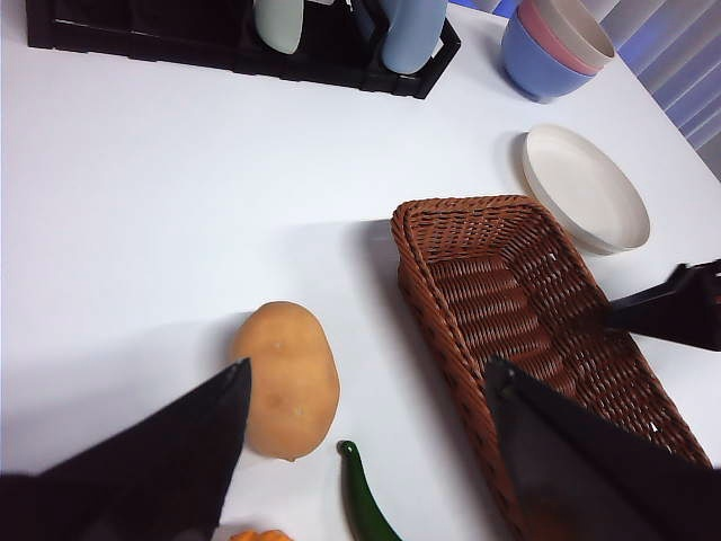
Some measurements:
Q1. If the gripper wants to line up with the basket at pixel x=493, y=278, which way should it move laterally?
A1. right

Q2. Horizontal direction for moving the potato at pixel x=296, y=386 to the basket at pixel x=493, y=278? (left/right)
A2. right

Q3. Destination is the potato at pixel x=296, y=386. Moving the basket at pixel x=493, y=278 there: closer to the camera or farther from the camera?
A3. closer

